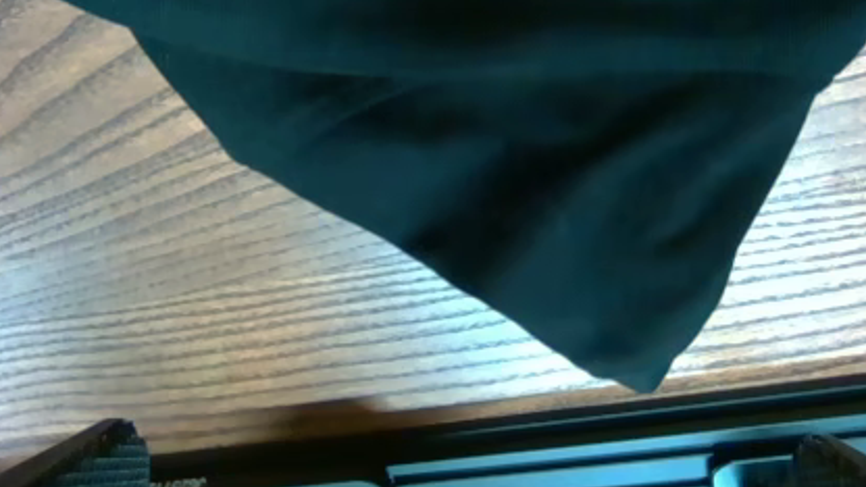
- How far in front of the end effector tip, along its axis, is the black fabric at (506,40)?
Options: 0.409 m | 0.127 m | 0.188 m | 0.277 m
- 0.127 m
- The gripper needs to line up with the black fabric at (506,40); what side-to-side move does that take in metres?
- 0.011 m right
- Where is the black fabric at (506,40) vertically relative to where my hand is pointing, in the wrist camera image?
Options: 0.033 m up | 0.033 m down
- 0.033 m up
